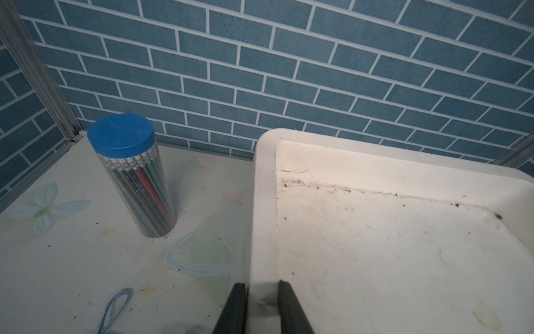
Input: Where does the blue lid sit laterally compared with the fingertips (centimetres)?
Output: 16.3 cm to the left.
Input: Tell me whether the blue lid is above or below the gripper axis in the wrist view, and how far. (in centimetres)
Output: 3.1 cm up.
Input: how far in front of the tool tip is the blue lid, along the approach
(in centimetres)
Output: 15.6 cm.
